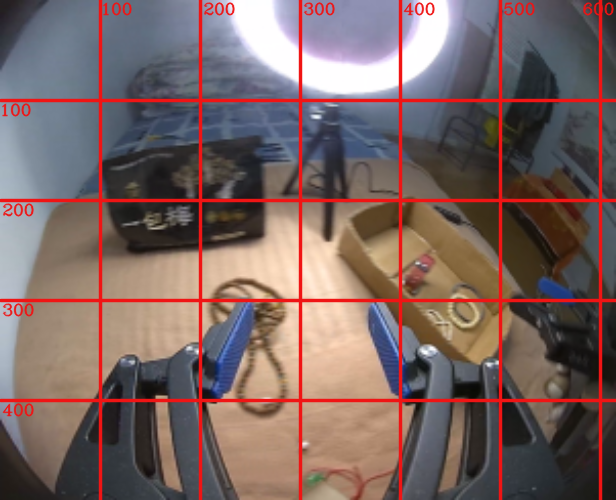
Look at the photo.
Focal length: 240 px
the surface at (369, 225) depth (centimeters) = 36.1
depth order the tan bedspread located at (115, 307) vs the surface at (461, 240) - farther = surface at (461, 240)
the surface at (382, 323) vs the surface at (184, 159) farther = surface at (184, 159)
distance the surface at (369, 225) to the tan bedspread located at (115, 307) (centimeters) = 39.6
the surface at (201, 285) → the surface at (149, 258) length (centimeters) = 10.4
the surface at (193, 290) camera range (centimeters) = 27.9
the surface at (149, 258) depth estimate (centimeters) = 29.9
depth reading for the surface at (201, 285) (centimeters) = 28.6
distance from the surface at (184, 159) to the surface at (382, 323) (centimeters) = 28.4
